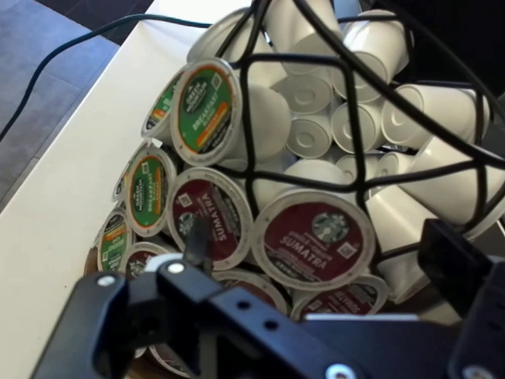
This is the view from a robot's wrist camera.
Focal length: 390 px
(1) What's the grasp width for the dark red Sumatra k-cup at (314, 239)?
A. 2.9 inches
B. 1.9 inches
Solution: B
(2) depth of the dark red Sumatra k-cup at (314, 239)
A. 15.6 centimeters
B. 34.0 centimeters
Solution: A
